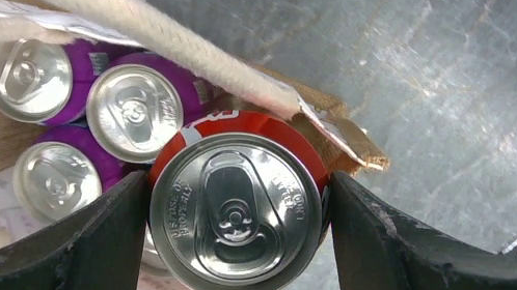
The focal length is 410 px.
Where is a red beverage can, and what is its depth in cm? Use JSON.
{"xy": [240, 180], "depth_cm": 12.6}
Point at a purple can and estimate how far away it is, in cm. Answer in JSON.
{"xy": [64, 172], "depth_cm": 23.2}
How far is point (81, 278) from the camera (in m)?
0.08
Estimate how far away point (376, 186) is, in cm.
32.7
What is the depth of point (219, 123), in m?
0.13
